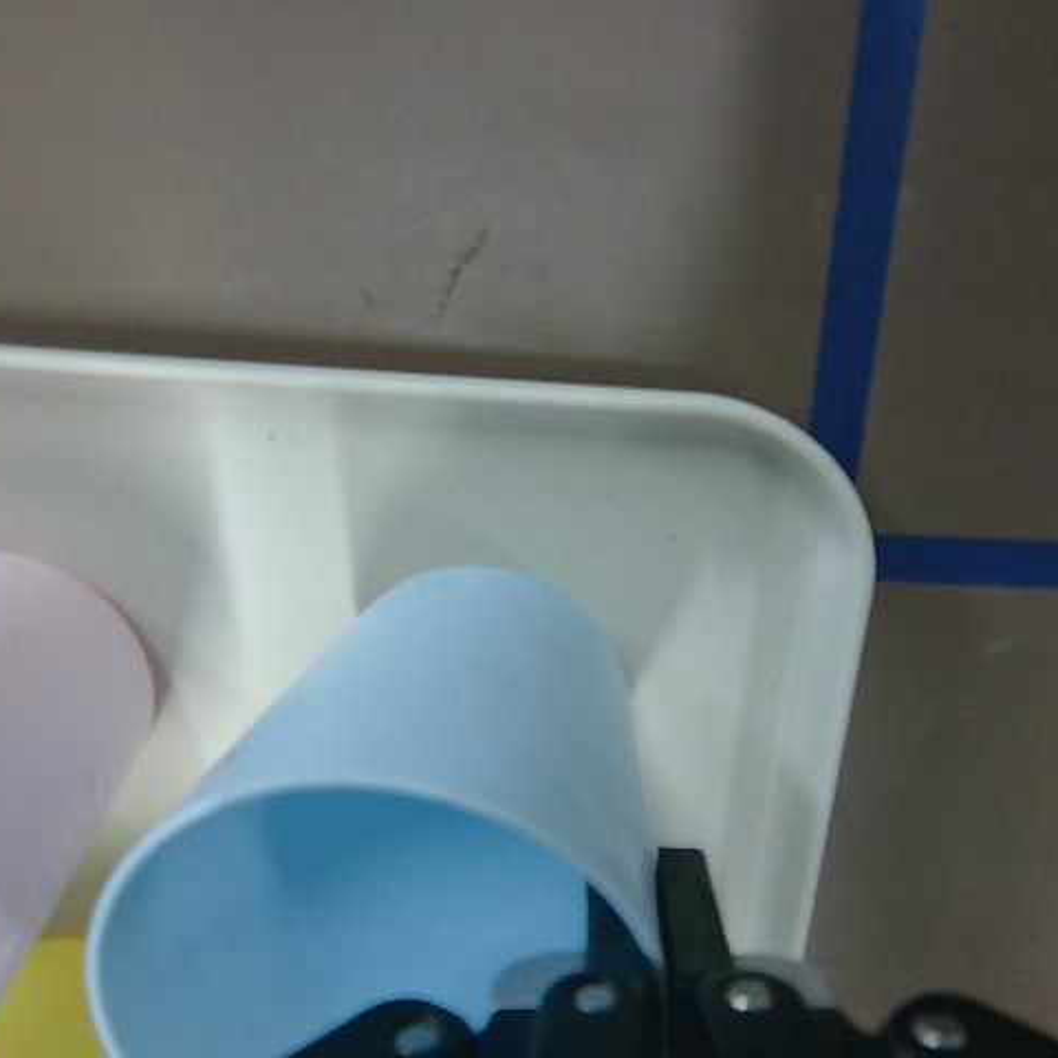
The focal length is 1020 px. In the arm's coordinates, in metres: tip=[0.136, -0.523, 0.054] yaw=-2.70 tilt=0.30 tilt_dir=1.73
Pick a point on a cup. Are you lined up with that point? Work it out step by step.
Cup: at (9, 693)
Where the gripper would land: (659, 712)
Error right in the image ≈ -0.109 m
Error up in the image ≈ 0.025 m
Image right, in the arm's axes = (cos(yaw), sin(yaw)) = (cos(-2.70), sin(-2.70)) = (-0.904, -0.427)
Image up, in the arm's axes = (-sin(yaw), cos(yaw)) = (0.427, -0.904)
Move = error right × image right + error up × image up = -0.109 × (-0.904, -0.427) + 0.025 × (0.427, -0.904) = (0.109, 0.024) m
Goal = tip + move = (0.136, -0.523) + (0.109, 0.024) = (0.245, -0.499) m
Distance to move = √(0.109² + 0.024²) = 0.112 m
Lined up (within 0.02 m)? 0.112 ≥ 0.02, so no
